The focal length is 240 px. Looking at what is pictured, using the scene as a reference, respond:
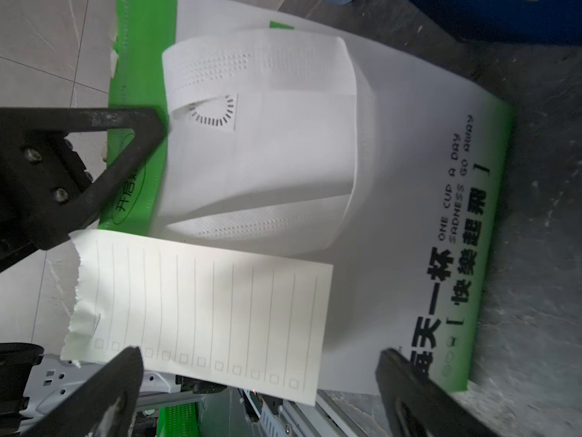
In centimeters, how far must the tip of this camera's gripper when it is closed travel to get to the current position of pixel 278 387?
3.7

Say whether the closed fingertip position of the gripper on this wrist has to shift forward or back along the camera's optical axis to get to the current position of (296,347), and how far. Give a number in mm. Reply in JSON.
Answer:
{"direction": "forward", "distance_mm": 26}

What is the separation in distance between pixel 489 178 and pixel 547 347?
0.106 meters

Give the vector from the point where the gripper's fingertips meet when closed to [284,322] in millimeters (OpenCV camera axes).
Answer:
(7, -3, 25)

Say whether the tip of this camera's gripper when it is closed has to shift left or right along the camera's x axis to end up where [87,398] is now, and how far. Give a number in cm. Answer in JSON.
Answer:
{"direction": "left", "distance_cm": 4.6}

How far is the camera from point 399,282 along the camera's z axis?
0.501 feet

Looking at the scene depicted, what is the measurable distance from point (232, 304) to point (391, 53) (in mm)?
150

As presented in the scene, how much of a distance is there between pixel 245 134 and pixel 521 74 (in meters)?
0.217

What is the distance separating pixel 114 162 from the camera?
122 millimetres

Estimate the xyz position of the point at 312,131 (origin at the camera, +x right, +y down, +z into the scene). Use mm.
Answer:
(10, -42, 129)

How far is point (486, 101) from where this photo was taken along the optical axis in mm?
172

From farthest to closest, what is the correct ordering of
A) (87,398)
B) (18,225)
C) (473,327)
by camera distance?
1. (473,327)
2. (18,225)
3. (87,398)

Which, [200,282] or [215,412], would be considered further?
[215,412]

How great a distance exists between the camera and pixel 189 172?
12.9 centimetres

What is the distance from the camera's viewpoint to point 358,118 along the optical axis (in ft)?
0.426

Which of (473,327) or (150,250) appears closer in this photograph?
(150,250)

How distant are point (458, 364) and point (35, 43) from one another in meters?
0.883

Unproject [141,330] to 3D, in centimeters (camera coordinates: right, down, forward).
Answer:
(-8.0, 5.6, 12.1)

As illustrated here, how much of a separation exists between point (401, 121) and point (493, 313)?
6.03 inches

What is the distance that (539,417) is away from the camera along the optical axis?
6.80 inches

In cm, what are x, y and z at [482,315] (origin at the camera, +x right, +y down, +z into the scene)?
(14.3, 6.8, 20.3)

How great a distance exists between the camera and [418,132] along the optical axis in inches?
5.89

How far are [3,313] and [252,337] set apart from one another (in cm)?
72.6

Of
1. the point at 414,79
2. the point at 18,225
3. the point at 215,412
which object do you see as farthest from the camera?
the point at 215,412

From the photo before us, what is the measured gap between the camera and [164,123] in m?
0.127

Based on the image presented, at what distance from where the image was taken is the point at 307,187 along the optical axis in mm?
133
